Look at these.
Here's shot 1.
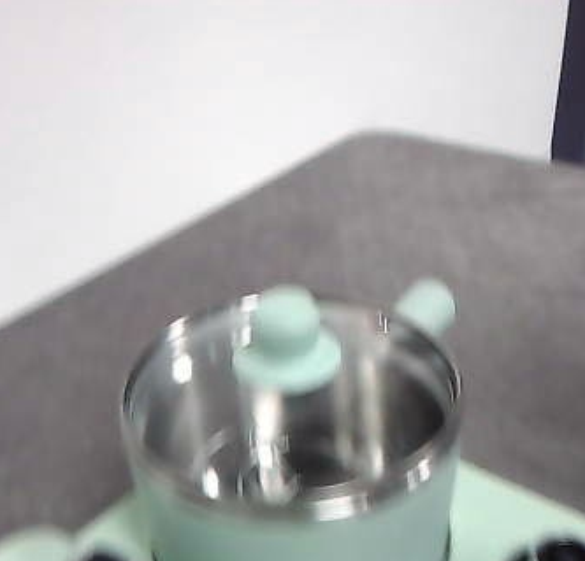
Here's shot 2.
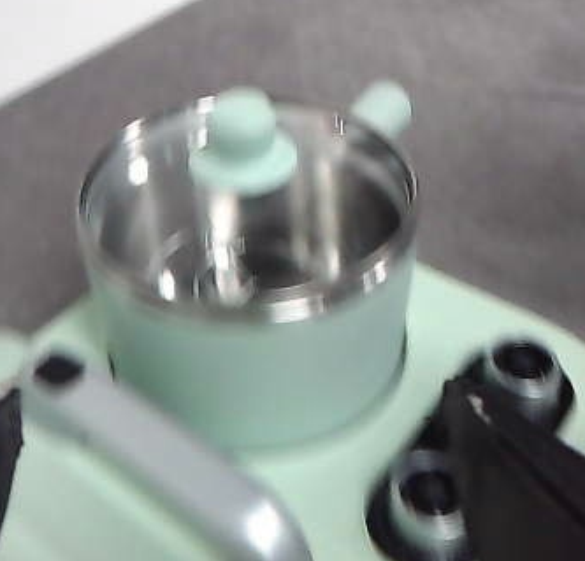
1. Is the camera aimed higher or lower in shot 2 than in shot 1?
lower
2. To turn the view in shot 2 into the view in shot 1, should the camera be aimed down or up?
up
